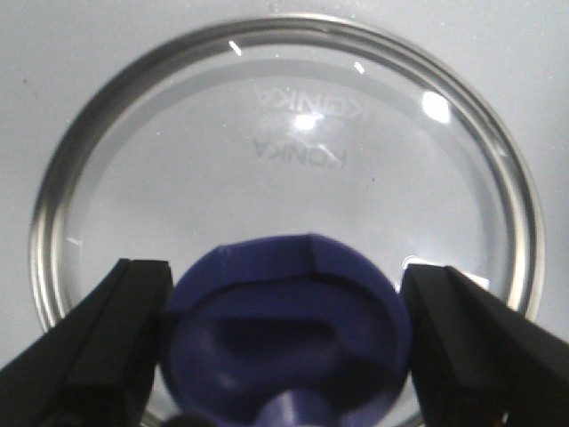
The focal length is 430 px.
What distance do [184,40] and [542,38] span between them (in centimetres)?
12.3

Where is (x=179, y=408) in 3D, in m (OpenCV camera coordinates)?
(-0.022, 0.044, 0.090)

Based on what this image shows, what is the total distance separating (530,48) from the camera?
0.498ft

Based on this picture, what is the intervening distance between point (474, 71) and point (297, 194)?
0.247ft

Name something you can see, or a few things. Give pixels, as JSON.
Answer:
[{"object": "glass lid", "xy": [292, 177]}]

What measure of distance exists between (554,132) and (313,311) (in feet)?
0.398

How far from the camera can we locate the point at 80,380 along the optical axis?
2.77 inches

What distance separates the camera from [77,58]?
0.155 m

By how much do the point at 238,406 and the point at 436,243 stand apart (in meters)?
0.103

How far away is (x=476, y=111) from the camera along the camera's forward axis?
15.3 centimetres

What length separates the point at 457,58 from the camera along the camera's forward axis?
0.153 metres

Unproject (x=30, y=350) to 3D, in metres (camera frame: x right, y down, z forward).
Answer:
(-0.043, 0.027, 0.075)

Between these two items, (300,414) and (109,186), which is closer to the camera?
(300,414)

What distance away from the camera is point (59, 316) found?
0.166m

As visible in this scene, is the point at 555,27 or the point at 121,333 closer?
the point at 121,333

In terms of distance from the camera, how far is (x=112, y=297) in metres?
0.090

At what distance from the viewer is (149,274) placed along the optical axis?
0.321 feet
